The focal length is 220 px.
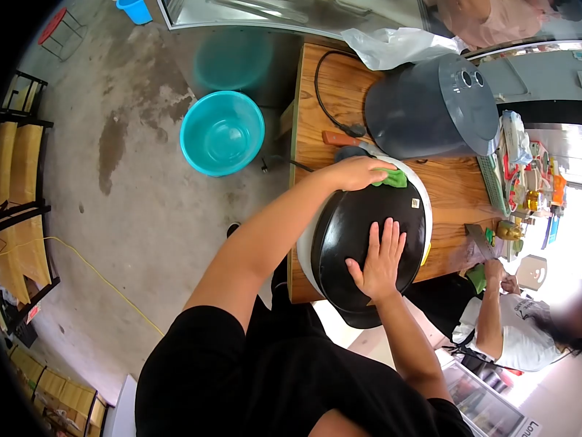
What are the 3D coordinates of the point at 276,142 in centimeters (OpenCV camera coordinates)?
(-8.6, -41.2, 116.8)

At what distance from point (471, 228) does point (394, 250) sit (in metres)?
0.570

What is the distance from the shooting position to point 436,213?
64.4 cm

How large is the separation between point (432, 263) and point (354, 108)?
1.899 ft

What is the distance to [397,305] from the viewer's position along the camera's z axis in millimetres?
380

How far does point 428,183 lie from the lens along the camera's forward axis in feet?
1.982

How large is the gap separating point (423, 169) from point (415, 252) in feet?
0.857

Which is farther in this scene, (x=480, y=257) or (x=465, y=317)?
(x=480, y=257)

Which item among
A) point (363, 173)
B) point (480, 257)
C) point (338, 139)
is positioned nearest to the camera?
point (363, 173)

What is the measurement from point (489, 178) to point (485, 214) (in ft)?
0.609

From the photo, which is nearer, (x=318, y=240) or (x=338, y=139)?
(x=318, y=240)

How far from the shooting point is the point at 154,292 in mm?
1302

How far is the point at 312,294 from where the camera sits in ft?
1.816

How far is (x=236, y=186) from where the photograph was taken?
1182mm

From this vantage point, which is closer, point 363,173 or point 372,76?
point 363,173

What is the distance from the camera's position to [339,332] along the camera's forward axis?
3.553 feet

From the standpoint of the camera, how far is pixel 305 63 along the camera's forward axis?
18.16 inches

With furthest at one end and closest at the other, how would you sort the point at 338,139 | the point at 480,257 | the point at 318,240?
the point at 480,257
the point at 338,139
the point at 318,240

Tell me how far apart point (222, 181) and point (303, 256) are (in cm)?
79.6

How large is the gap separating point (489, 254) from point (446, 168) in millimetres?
412

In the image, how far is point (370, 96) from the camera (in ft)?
1.592

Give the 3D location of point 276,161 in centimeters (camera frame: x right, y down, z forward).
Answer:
(-8.2, -30.6, 118.1)

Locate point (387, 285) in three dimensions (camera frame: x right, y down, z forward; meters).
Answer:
(0.190, 0.135, 0.401)
